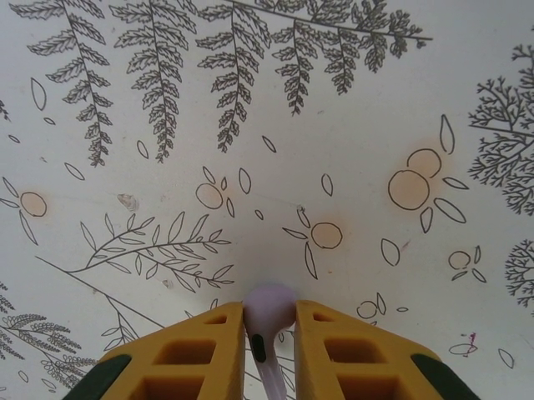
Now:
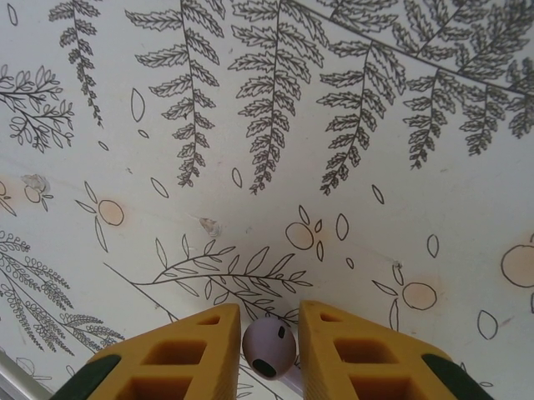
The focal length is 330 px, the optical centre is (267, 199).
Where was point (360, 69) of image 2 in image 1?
[229, 30]
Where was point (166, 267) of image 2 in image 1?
[95, 250]
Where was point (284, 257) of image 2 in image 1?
[199, 219]
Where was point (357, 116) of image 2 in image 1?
[235, 73]
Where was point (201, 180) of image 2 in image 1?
[111, 157]
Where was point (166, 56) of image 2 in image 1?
[56, 43]
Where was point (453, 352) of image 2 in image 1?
[368, 284]
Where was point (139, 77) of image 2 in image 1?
[35, 67]
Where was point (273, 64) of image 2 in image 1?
[153, 37]
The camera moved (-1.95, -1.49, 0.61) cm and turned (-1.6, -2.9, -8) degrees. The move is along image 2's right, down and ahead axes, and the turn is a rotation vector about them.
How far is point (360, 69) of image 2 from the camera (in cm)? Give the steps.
Match in image 1: (229, 30)
Lens distortion: small
Without the rotation = (229, 30) rotated by (1.6, 2.9, 8) degrees = (270, 16)
Parallax in x = 270 - 360 = -90 px
Pixels from centre = 270 - 267 = 3 px
Depth = (focal length * move right - pixels from centre * move ahead) / parallax = (330 * (-1.95) - 3 * 0.61) / (-90) = (-643.5 - 1.83) / (-90) = -645.33 / (-90) = 7.2 cm
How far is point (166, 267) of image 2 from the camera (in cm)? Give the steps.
Match in image 1: (95, 250)
Lens distortion: small
Without the rotation = (95, 250) rotated by (1.6, 2.9, 8) degrees = (112, 217)
Parallax in x = 112 - 166 = -54 px
Pixels from centre = 112 - 267 = -155 px
Depth = (focal length * move right - pixels from centre * move ahead) / parallax = (330 * (-1.95) - (-155) * 0.61) / (-54) = (-643.5 - (-94.55)) / (-54) = -548.95 / (-54) = 10.2 cm
